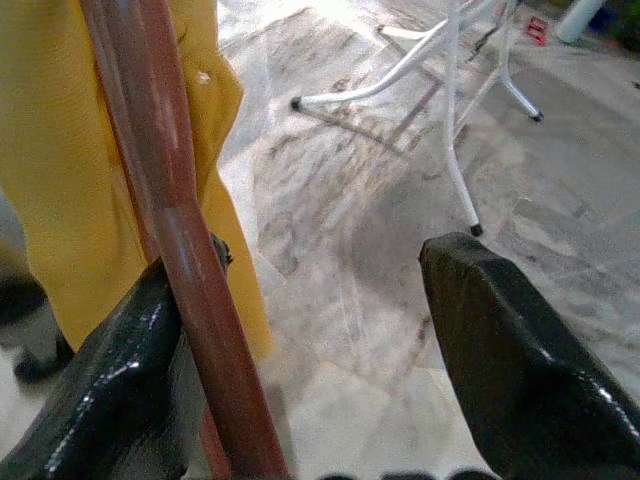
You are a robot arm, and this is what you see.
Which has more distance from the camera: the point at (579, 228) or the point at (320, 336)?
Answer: the point at (579, 228)
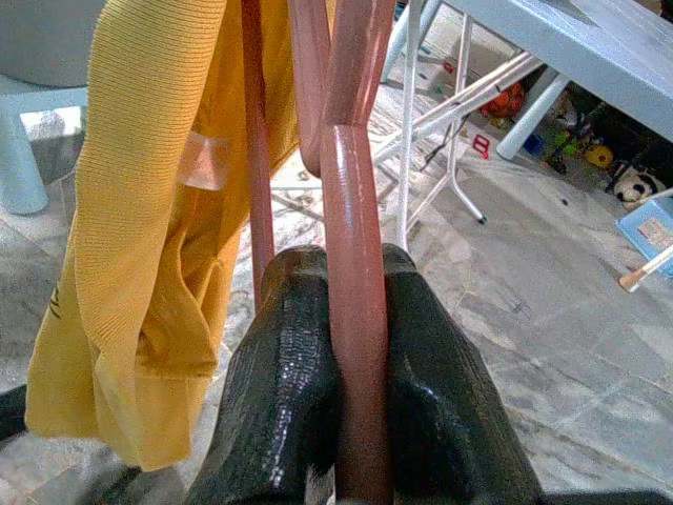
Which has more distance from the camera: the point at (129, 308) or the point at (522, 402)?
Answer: the point at (522, 402)
